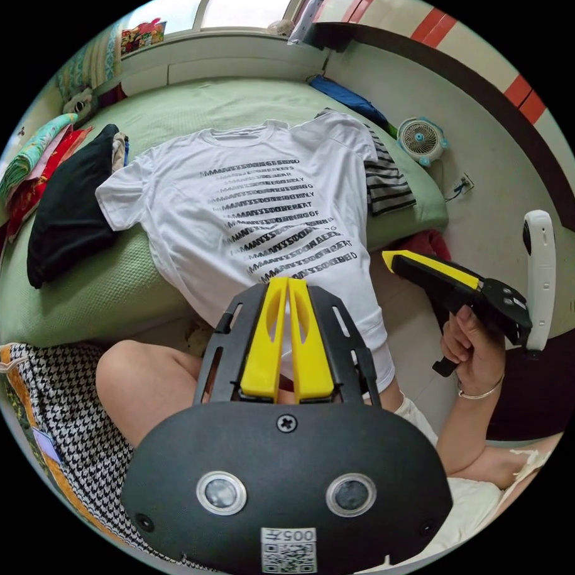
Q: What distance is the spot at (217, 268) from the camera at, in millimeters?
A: Somewhere near 280mm.
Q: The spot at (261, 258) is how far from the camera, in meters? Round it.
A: It's 0.29m away.
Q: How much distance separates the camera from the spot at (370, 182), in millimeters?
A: 364mm.
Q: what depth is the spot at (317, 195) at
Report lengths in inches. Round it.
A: Depth: 14in.
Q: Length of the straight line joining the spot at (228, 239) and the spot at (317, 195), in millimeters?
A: 211mm
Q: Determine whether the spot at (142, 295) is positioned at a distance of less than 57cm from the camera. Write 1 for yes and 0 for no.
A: 1
